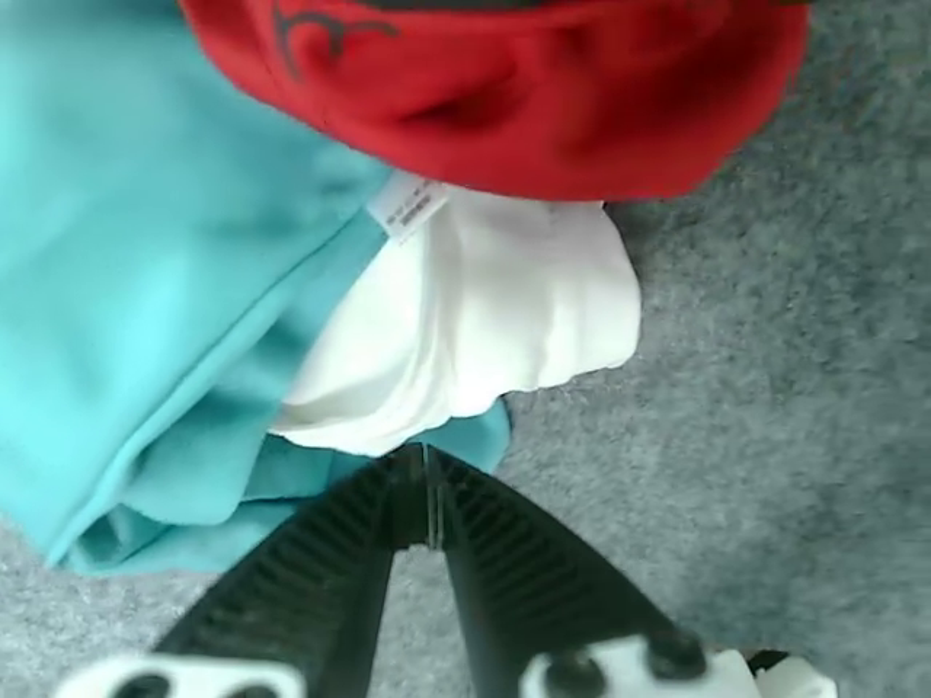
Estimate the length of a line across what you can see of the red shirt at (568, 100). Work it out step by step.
Actual size: about 11.6 cm
Endpoints: (259, 100), (778, 100)
Size in the image = 778 - 259 = 519 px
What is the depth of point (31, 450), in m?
0.118
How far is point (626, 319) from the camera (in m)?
0.171
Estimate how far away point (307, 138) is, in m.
0.129
